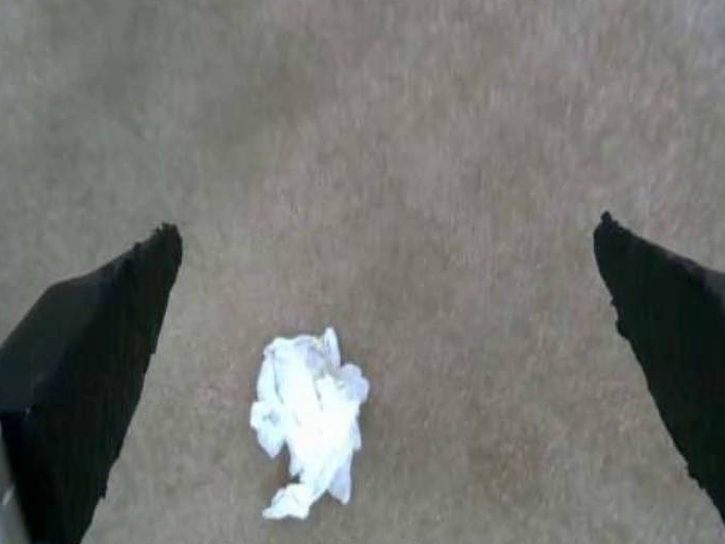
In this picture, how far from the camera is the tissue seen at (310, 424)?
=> approximately 0.311 metres
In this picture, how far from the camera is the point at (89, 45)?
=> approximately 0.373 metres
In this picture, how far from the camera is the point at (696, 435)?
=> approximately 0.095 metres
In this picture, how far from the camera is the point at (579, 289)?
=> approximately 0.359 metres
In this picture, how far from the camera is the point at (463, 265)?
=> approximately 0.359 metres
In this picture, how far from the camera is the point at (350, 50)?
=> approximately 0.379 metres
